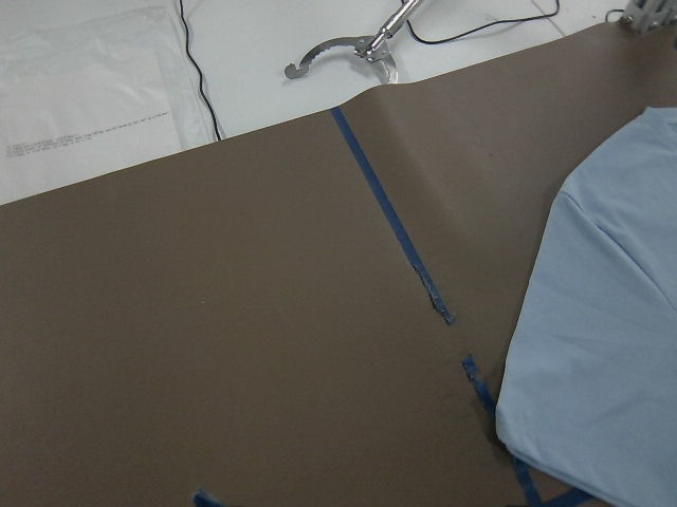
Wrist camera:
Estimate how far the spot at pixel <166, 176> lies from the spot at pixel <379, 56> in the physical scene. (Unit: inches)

The vector from the spot at pixel <379, 56> to the spot at pixel <166, 176> has a length of 14.2 inches.

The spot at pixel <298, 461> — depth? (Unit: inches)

The distance from the camera to the spot at pixel <298, 461> is 14.0 inches.

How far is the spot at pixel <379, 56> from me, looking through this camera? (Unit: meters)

The spot at pixel <379, 56> has a depth from the camera of 0.679 meters.

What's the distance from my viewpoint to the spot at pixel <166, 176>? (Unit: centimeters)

The camera is separated from the spot at pixel <166, 176> by 47.5 centimeters.

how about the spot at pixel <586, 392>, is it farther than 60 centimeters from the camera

no

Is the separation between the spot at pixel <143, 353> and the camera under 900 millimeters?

yes

